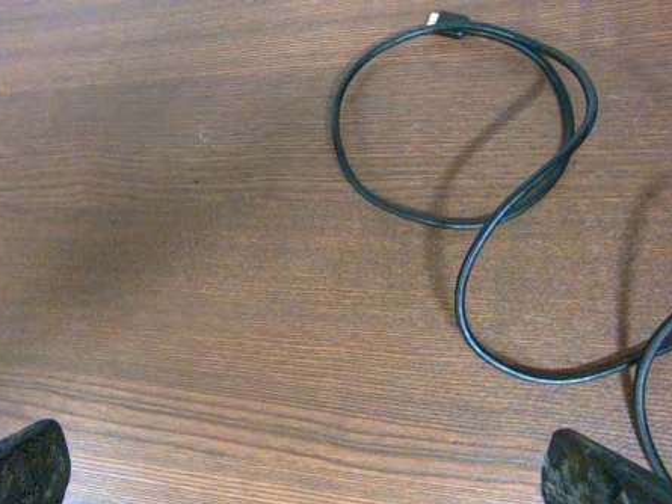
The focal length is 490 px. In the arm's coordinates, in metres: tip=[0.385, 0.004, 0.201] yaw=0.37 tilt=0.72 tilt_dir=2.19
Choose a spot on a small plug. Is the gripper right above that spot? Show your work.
Small plug: pixel (456, 35)
Going straight down, the gripper lands at: (385, 418)
Error right in the picture ≈ 0.058 m
Error up in the picture ≈ 0.255 m
Picture right, in the arm's axes = (cos(yaw), sin(yaw)) = (cos(0.37), sin(0.37)) = (0.932, 0.362)
Picture up, in the arm's axes = (-sin(yaw), cos(yaw)) = (-0.362, 0.932)
Move = error right × picture right + error up × picture up = 0.058 × (0.932, 0.362) + 0.255 × (-0.362, 0.932) = (-0.038, 0.259) m
New position = tip + move = (0.385, 0.004) + (-0.038, 0.259) = (0.347, 0.263) m
Distance to move = √((-0.038)² + 0.259²) = 0.262 m
Lined up (within 0.02 m)? 0.262 ≥ 0.02, so no
